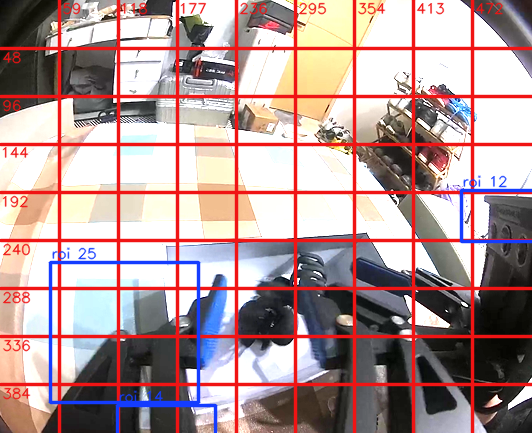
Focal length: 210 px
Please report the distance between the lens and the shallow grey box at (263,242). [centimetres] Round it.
15cm.
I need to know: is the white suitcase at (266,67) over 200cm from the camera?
No.
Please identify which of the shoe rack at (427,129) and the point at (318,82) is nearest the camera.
The shoe rack at (427,129).
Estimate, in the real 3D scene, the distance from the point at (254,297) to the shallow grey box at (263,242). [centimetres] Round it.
6cm.
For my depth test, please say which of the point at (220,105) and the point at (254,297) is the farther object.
The point at (220,105).
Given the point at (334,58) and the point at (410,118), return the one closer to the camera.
The point at (410,118).
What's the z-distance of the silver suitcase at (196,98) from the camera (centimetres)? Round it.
106cm.
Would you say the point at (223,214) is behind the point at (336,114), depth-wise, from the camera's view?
No.
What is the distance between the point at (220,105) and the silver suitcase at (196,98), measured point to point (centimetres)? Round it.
15cm.
